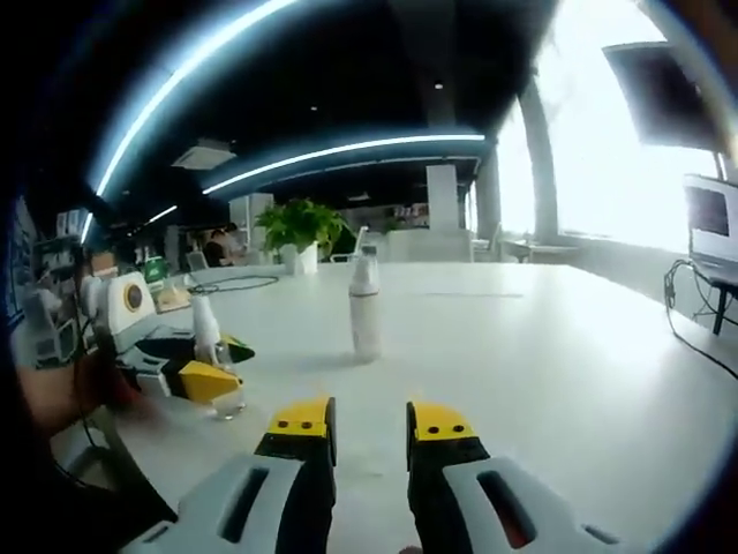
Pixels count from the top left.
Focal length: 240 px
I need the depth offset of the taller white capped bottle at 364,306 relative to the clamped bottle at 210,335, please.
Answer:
Roughly 0.3 feet farther from the camera.
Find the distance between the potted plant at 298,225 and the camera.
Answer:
Its depth is about 2.8 feet.
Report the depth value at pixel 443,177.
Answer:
The depth is 16.0 feet.
